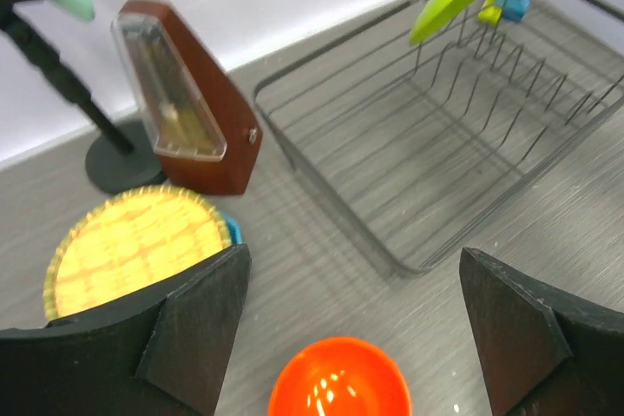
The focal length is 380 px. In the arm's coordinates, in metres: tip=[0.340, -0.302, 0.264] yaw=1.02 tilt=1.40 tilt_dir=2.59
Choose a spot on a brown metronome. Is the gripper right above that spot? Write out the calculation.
Brown metronome: at (200, 122)
Where the gripper would land: (354, 345)
Error right in the picture: about -0.152 m
Error up in the picture: about 0.195 m
Picture right, in the arm's axes = (cos(yaw), sin(yaw)) = (cos(1.02), sin(1.02)) = (0.523, 0.852)
Picture up, in the arm's axes = (-sin(yaw), cos(yaw)) = (-0.852, 0.523)
Move = error right * picture right + error up * picture up = -0.152 * (0.523, 0.852) + 0.195 * (-0.852, 0.523) = (-0.246, -0.028) m
Target = tip + move = (0.340, -0.302) + (-0.246, -0.028) = (0.094, -0.330) m
Length of the move = sqrt((-0.246)^2 + (-0.028)^2) = 0.248 m
Lined up (within 0.02 m)? 0.248 >= 0.02, so no
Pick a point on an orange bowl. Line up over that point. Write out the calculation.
Orange bowl: at (340, 379)
Where the gripper would land: (354, 345)
Error right in the picture: about -0.011 m
Error up in the picture: about -0.023 m
Picture right, in the arm's axes = (cos(yaw), sin(yaw)) = (cos(1.02), sin(1.02)) = (0.523, 0.852)
Picture up, in the arm's axes = (-sin(yaw), cos(yaw)) = (-0.852, 0.523)
Move = error right * picture right + error up * picture up = -0.011 * (0.523, 0.852) + (-0.023) * (-0.852, 0.523) = (0.014, -0.021) m
Target = tip + move = (0.340, -0.302) + (0.014, -0.021) = (0.354, -0.323) m
Length of the move = sqrt(0.014^2 + (-0.021)^2) = 0.025 m
Lined up to begin with (within 0.02 m)? 0.025 >= 0.02, so no
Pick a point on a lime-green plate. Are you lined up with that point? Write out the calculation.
Lime-green plate: at (428, 23)
Where the gripper would land: (354, 345)
Error right in the picture: about 0.067 m
Error up in the picture: about 0.267 m
Picture right, in the arm's axes = (cos(yaw), sin(yaw)) = (cos(1.02), sin(1.02)) = (0.523, 0.852)
Picture up, in the arm's axes = (-sin(yaw), cos(yaw)) = (-0.852, 0.523)
Move = error right * picture right + error up * picture up = 0.067 * (0.523, 0.852) + 0.267 * (-0.852, 0.523) = (-0.192, 0.197) m
Target = tip + move = (0.340, -0.302) + (-0.192, 0.197) = (0.148, -0.105) m
Length of the move = sqrt((-0.192)^2 + 0.197^2) = 0.275 m
Lined up (within 0.02 m)? 0.275 >= 0.02, so no
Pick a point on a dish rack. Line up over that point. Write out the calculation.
Dish rack: at (420, 129)
Where the gripper would land: (354, 345)
Error right in the picture: about 0.083 m
Error up in the picture: about 0.275 m
Picture right, in the arm's axes = (cos(yaw), sin(yaw)) = (cos(1.02), sin(1.02)) = (0.523, 0.852)
Picture up, in the arm's axes = (-sin(yaw), cos(yaw)) = (-0.852, 0.523)
Move = error right * picture right + error up * picture up = 0.083 * (0.523, 0.852) + 0.275 * (-0.852, 0.523) = (-0.191, 0.215) m
Target = tip + move = (0.340, -0.302) + (-0.191, 0.215) = (0.149, -0.087) m
Length of the move = sqrt((-0.191)^2 + 0.215^2) = 0.288 m
Lined up to begin with (within 0.02 m)? 0.288 >= 0.02, so no
